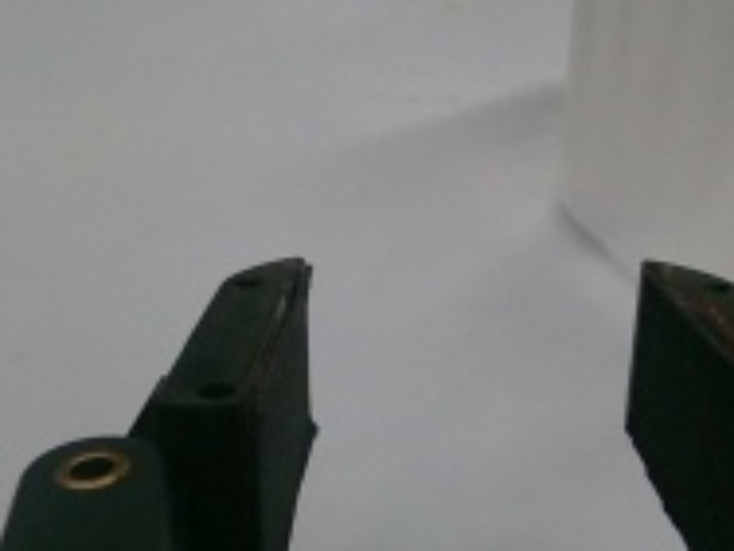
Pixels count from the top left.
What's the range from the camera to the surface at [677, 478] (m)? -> ~0.09 metres
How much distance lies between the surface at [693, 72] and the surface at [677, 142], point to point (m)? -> ~0.02 metres
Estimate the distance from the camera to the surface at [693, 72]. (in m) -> ~0.18 metres
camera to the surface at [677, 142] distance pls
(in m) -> ~0.19 metres
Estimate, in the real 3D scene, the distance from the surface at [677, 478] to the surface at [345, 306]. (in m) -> ~0.14 metres
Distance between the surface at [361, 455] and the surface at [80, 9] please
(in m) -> ~0.24 metres
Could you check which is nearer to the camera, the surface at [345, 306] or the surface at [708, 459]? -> the surface at [708, 459]
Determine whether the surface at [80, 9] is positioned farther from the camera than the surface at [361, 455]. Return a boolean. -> true
